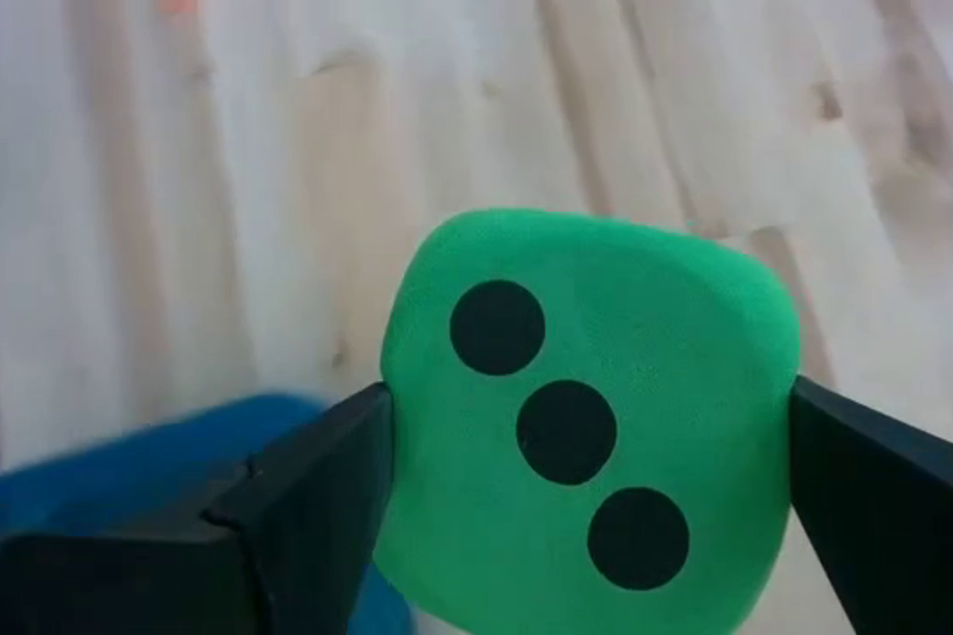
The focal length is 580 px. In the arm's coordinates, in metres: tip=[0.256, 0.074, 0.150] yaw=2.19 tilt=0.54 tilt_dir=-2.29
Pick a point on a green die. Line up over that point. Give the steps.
Green die: at (593, 350)
Going straight down, the gripper lands at: (598, 412)
Offset right in the image ≈ 0.000 m
Offset up in the image ≈ 0.011 m
Image right, in the arm's axes = (cos(yaw), sin(yaw)) = (cos(2.19), sin(2.19)) = (-0.580, 0.814)
Image up, in the arm's axes = (-sin(yaw), cos(yaw)) = (-0.814, -0.580)
Move = offset right · image right + offset up · image up = 0.000 · (-0.580, 0.814) + 0.011 · (-0.814, -0.580) = (-0.009, -0.006) m
Goal = tip + move = (0.256, 0.074) + (-0.009, -0.006) = (0.247, 0.068) m
Length of the move = √((-0.009)² + (-0.006)²) = 0.011 m
Lined up before the move (within 0.02 m)? 0.011 < 0.02, so yes
